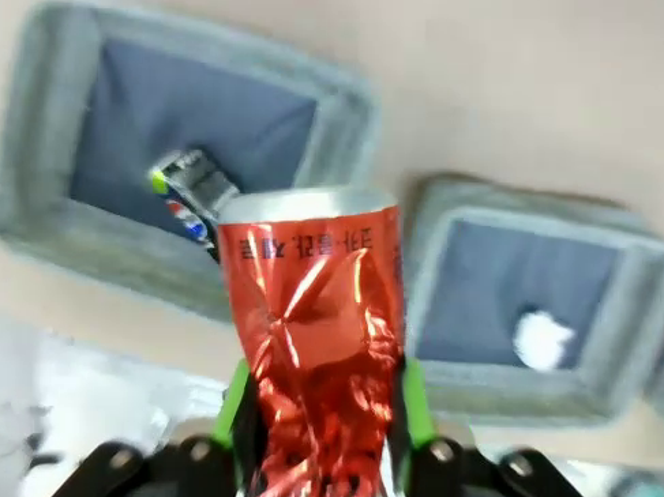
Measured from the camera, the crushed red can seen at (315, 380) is 130 mm away.
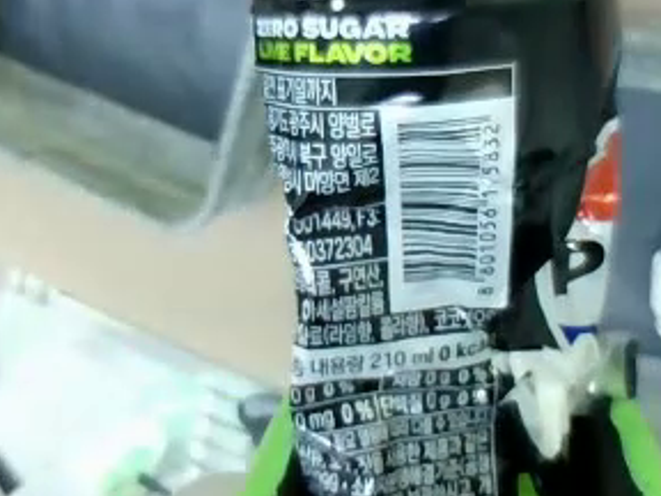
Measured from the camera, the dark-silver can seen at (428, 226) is 106 mm away.
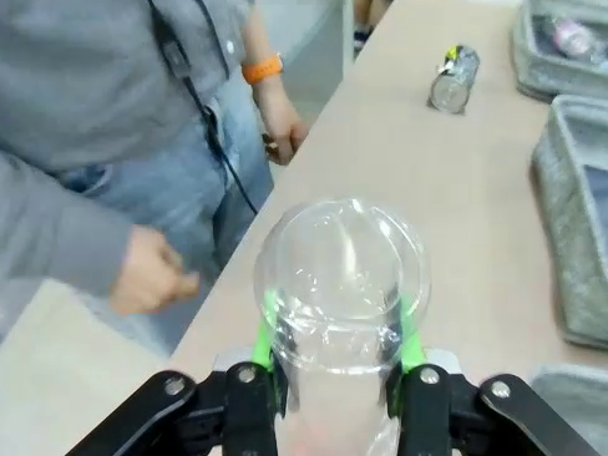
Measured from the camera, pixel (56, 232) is 350 mm away.
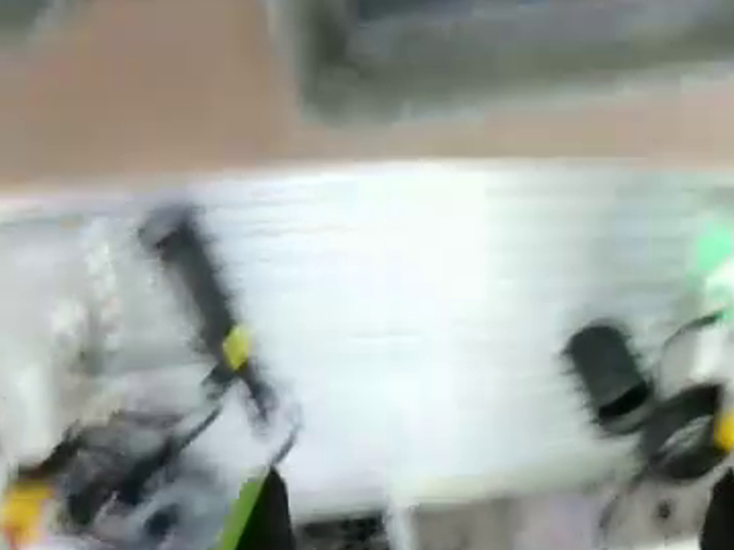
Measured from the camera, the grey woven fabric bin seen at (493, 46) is 422 mm away.
